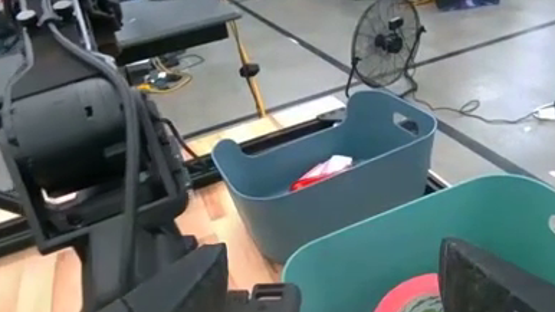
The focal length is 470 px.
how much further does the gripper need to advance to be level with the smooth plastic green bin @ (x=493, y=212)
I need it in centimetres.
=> 35
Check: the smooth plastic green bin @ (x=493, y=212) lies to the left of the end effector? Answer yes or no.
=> no
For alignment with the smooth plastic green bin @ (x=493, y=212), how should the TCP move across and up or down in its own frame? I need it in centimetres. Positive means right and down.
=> (20, 15)
